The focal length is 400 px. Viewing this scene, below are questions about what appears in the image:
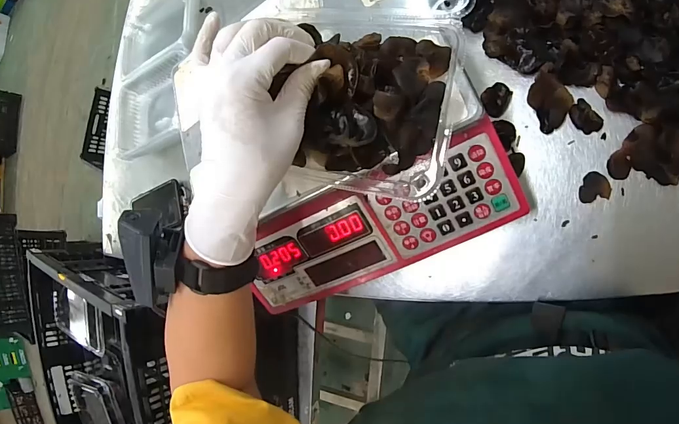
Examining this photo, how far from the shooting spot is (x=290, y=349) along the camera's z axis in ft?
2.505

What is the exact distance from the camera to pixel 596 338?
0.959 feet

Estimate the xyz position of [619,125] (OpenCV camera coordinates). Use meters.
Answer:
(0.275, -0.079, 0.322)

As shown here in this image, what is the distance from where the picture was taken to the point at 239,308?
0.312 meters

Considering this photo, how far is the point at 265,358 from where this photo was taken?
0.717 metres

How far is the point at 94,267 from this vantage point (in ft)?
2.066

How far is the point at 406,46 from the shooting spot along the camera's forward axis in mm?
277

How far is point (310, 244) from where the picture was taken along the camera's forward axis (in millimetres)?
398

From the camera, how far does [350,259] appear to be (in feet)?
1.292

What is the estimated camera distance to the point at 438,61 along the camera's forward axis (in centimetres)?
27.6

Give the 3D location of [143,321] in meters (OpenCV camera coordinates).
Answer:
(-0.245, 0.140, 0.446)

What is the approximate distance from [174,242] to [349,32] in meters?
0.227

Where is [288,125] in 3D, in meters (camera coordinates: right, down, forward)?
(-0.033, -0.054, 0.251)

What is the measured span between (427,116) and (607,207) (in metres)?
0.223
